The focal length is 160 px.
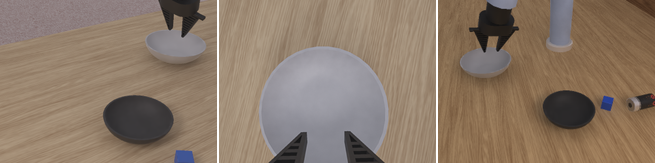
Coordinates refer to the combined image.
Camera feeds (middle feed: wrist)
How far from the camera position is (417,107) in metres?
0.187

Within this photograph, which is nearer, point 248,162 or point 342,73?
point 342,73

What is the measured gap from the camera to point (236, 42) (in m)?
0.233

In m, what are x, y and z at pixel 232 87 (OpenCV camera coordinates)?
(-0.136, 0.008, 0.228)

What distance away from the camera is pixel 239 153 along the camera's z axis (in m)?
0.217

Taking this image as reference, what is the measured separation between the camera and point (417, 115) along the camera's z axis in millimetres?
187

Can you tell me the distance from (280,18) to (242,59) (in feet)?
0.265

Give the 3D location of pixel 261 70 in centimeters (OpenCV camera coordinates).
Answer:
(-9.3, -1.6, 22.3)

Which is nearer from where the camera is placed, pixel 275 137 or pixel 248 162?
pixel 275 137

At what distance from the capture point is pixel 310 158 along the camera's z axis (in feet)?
0.594

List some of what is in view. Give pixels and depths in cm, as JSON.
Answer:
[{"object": "bowl", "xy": [323, 103], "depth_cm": 20.1}]

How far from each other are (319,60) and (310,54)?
13mm

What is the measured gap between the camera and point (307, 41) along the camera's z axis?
217mm

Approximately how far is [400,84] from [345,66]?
7.1 centimetres

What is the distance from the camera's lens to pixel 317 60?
0.190 metres

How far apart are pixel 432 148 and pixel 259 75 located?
0.234 metres

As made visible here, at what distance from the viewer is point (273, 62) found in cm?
22.2

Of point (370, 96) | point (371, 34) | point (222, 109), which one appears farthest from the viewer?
point (222, 109)
